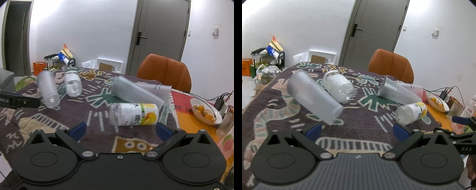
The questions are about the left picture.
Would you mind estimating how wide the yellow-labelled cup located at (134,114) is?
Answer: 5.9 centimetres.
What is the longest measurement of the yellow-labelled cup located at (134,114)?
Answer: 13.2 centimetres.
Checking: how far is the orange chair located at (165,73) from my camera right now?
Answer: 83.9 centimetres.
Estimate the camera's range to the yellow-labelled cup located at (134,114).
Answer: 26.5 centimetres.
